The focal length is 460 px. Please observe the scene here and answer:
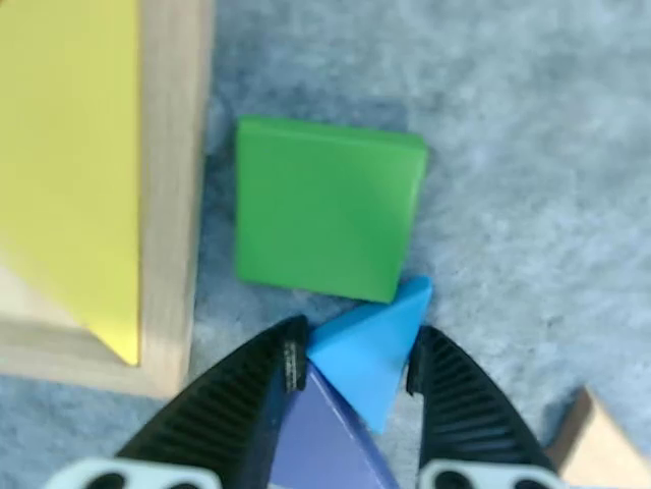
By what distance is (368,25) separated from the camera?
9.0 cm

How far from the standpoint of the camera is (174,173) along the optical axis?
101mm

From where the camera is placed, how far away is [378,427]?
0.438 ft

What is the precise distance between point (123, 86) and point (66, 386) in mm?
92

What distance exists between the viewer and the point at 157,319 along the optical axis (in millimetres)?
122

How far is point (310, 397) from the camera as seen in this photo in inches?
5.13

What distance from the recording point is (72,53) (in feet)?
0.30

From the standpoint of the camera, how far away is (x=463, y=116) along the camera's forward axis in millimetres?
97

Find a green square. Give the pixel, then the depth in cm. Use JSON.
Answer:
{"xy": [326, 210], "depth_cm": 10.0}

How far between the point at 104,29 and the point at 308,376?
0.309 ft

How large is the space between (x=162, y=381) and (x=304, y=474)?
5.4 centimetres

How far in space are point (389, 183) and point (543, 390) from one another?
8.1 cm

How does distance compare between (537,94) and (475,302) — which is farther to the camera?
(475,302)

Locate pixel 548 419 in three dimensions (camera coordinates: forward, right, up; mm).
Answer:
(138, 63, -52)

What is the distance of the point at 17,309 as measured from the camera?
12.5 centimetres

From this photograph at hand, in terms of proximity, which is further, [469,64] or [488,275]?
[488,275]

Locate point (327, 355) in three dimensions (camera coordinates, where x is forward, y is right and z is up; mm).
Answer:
(122, -3, -29)

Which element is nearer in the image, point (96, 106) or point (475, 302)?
point (96, 106)

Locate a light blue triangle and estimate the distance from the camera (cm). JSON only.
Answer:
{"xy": [370, 340], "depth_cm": 11.9}
